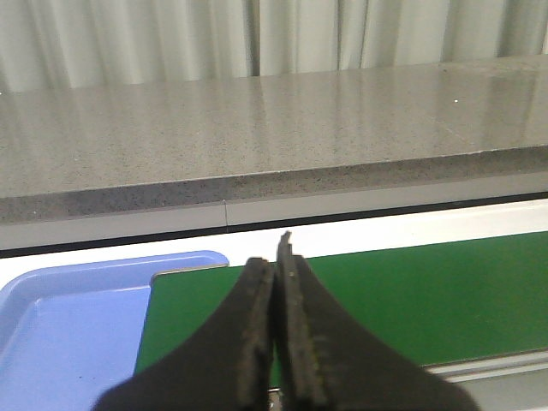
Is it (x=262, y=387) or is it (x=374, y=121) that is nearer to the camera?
(x=262, y=387)

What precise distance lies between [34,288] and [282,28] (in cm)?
90.0

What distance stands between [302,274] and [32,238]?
60.5cm

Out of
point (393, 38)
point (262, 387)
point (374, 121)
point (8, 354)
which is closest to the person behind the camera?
point (262, 387)

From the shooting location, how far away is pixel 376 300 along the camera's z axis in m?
0.388

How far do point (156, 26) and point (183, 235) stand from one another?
0.715m

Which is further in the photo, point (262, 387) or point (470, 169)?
point (470, 169)

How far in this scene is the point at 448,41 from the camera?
4.012 feet

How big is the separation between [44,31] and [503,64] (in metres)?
1.194

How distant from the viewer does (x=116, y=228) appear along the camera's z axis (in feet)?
1.981

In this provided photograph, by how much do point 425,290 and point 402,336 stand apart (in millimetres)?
64

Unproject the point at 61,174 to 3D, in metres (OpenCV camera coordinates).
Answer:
(-0.310, -0.018, 0.614)

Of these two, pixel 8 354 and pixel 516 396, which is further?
pixel 8 354

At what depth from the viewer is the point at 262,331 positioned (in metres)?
0.087

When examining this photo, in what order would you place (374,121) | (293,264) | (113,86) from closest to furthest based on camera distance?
(293,264)
(374,121)
(113,86)

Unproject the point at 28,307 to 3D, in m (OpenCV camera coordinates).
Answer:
(-0.287, 0.141, 0.494)

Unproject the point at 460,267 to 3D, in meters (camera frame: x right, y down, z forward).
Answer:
(0.184, 0.080, 0.419)

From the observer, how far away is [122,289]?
51.6 cm

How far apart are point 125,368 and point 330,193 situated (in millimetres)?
348

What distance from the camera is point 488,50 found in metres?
1.223

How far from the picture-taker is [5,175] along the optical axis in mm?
616

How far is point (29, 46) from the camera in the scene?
106.8 centimetres

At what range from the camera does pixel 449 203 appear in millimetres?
657
